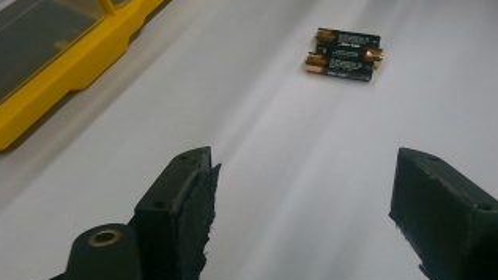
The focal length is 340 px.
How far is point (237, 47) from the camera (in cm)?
28.2
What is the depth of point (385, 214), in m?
0.202
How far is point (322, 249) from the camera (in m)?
0.192
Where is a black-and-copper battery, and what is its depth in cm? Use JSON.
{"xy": [356, 70], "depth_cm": 24.9}
